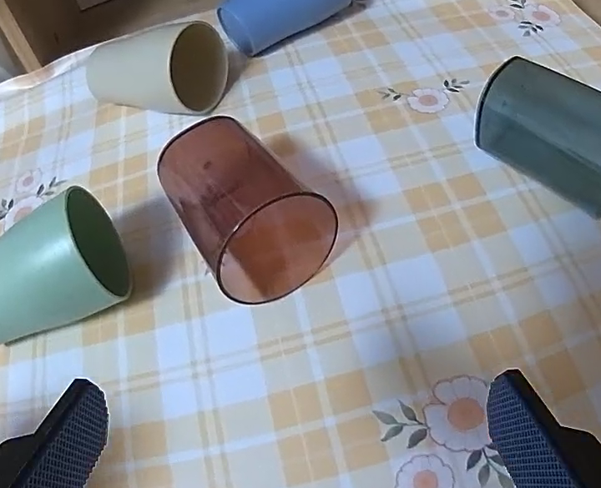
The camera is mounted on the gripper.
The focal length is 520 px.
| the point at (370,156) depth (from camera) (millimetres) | 334 |
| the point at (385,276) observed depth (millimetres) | 280 |
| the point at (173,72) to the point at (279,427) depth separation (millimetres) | 127 |
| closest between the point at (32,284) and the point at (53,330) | point at (32,284) |
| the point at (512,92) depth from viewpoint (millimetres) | 271 |
